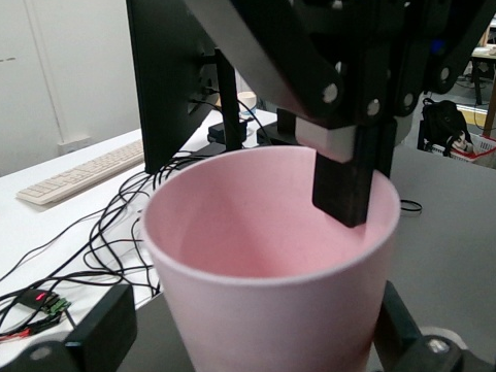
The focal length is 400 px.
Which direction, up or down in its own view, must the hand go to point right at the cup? up
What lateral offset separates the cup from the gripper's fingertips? 10 millimeters right
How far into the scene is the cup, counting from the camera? 95 millimeters
